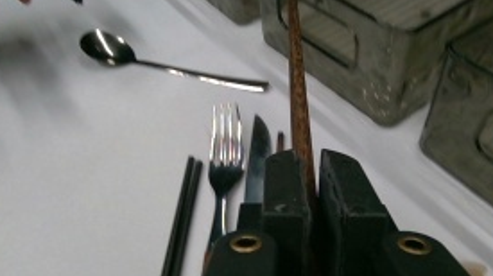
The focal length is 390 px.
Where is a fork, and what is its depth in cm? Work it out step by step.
Pixel: (224, 156)
Edges: (208, 177), (239, 177)
Apparent size = 239 - 208 = 31 px
True size: about 2.0 cm
Depth = focal length * true size / apparent size = 390 * 2.0 / 31 = 25.2 cm
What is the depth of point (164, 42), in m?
0.37
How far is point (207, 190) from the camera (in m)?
0.25
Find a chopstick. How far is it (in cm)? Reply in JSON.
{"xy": [189, 192], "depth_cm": 24.8}
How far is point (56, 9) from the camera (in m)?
0.43
